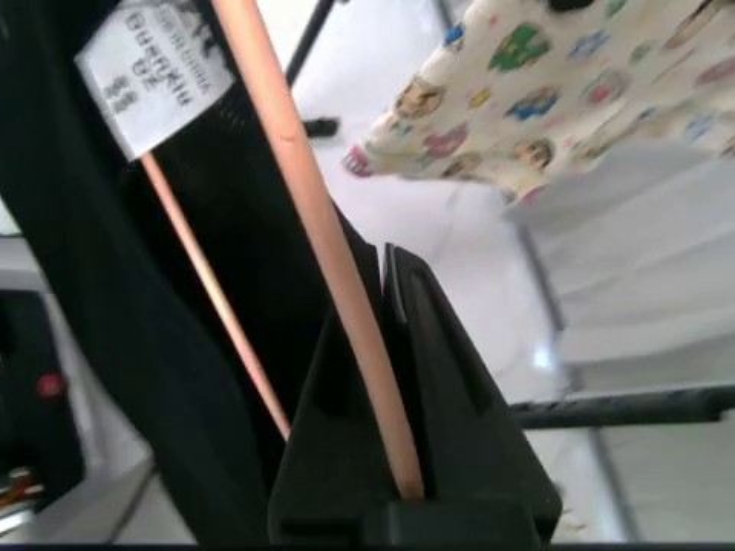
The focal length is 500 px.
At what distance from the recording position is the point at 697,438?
1.098 metres

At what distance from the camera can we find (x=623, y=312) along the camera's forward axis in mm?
1231

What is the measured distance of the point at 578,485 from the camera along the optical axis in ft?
4.282

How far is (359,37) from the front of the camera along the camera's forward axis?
1.397 meters

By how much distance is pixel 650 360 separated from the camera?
1.140 m

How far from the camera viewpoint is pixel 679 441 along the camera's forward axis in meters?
1.128

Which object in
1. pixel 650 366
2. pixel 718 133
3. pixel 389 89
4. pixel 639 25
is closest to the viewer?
pixel 639 25

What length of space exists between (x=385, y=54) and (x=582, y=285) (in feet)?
2.759

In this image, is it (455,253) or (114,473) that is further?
(455,253)

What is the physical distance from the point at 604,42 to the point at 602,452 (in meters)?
1.168

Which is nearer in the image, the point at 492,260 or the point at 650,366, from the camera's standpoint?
the point at 650,366

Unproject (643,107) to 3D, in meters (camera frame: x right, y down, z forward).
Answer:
(0.287, -0.175, 0.531)

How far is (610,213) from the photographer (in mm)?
1244

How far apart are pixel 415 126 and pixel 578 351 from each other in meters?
1.005

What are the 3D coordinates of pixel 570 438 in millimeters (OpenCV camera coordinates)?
(527, 428, 1324)

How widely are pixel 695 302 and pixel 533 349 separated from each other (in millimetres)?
405

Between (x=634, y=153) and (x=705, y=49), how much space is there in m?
0.735

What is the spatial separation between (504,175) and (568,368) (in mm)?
888

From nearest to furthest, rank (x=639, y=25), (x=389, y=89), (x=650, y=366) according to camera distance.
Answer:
(x=639, y=25) → (x=650, y=366) → (x=389, y=89)

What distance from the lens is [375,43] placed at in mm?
1420

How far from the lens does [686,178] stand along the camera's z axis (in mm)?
1090

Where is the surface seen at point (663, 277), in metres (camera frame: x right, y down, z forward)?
(0.662, 0.005, 1.145)

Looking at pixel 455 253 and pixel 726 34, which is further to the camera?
pixel 455 253
